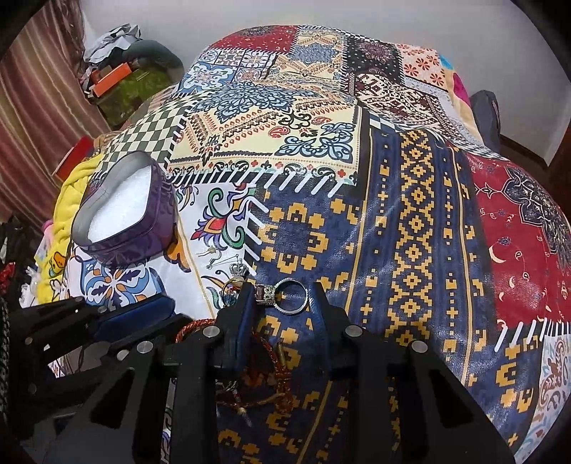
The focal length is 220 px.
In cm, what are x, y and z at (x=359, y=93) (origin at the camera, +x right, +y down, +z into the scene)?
(15.8, -27.9, 34.5)

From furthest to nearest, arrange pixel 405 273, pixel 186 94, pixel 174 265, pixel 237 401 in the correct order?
pixel 186 94, pixel 174 265, pixel 405 273, pixel 237 401

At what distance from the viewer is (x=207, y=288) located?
12.9cm

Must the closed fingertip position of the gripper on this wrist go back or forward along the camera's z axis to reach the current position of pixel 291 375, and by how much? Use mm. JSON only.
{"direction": "back", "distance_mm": 32}

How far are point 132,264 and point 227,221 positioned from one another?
8.5 cm

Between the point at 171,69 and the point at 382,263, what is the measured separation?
1868 mm

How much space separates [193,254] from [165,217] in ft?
0.115

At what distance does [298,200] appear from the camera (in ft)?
0.441

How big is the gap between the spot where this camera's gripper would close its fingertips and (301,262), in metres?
0.024

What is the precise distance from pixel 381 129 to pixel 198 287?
178 millimetres

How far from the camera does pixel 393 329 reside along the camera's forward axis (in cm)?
10.2

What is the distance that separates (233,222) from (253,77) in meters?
0.456

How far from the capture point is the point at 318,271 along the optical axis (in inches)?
5.00

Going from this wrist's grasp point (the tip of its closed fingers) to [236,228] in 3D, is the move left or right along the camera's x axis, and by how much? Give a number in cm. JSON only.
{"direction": "left", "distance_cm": 2.9}

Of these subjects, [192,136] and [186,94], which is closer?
[192,136]

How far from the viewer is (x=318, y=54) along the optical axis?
1.301ft

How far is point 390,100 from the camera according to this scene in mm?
336

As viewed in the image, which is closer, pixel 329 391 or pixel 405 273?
pixel 329 391

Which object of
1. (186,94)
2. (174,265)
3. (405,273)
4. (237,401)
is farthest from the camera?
(186,94)

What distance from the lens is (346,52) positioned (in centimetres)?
37.5

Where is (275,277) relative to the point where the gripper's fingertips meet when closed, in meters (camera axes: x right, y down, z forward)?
(-0.003, -0.012, 0.001)

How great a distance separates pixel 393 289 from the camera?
4.41 inches

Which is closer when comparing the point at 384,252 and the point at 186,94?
the point at 384,252

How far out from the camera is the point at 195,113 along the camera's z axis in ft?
0.625

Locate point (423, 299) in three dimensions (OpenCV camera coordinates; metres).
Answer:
(0.082, 0.036, 0.101)

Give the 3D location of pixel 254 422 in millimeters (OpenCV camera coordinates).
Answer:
(-13, 98, 85)

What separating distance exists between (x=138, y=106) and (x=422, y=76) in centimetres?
130.2
